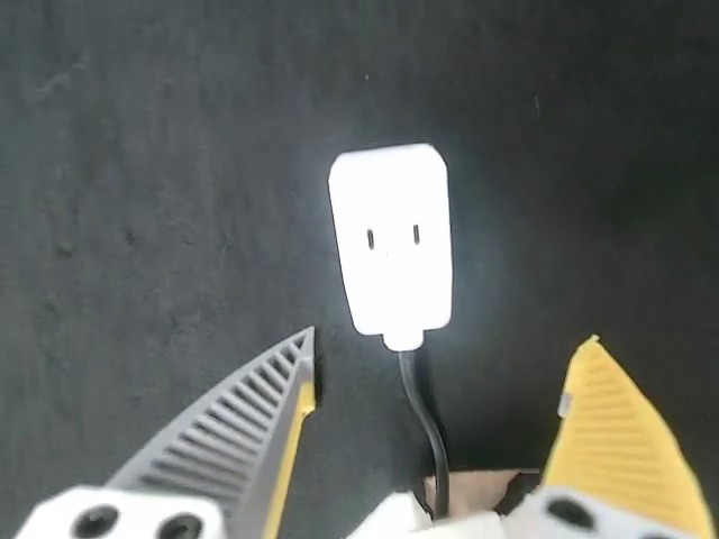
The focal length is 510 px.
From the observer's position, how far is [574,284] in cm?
16.1

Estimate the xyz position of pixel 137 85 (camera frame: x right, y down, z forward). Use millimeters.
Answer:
(-55, -46, 134)

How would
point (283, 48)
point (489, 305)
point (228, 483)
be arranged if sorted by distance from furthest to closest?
point (489, 305) > point (283, 48) > point (228, 483)

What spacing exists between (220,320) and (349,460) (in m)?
0.075

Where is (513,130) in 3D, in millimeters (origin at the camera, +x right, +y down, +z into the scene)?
(45, -36, 140)

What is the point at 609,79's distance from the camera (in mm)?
134

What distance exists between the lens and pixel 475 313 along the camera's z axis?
0.165 m

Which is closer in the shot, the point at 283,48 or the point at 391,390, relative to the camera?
the point at 283,48

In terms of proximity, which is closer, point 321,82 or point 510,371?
point 321,82

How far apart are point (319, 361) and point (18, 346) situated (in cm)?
9.9

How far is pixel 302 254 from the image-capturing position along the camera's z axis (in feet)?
0.509

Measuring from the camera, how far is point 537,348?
171 millimetres

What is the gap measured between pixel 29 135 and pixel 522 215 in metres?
0.140

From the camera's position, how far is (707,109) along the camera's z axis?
138mm

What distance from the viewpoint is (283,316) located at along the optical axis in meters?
0.165

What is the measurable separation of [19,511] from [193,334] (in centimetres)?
11.9

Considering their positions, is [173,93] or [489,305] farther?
[489,305]

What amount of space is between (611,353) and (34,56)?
0.193m

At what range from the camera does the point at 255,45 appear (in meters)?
0.130

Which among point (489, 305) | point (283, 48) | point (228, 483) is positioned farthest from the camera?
point (489, 305)

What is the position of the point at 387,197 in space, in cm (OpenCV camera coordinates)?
(1.0, -1.7, 12.7)

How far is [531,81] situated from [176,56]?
9.2cm

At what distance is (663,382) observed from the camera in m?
0.178
